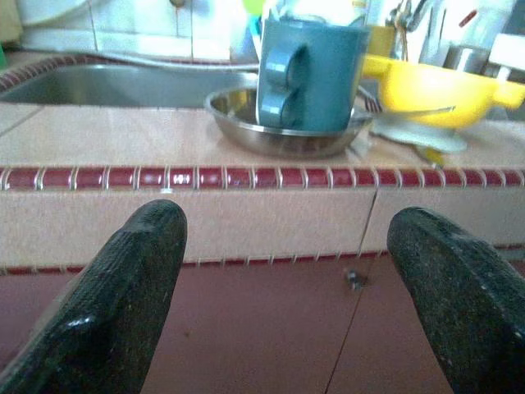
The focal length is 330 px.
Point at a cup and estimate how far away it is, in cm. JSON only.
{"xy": [310, 66], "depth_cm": 22.8}
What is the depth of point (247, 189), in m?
0.239
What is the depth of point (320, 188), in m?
0.249
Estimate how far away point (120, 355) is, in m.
0.060
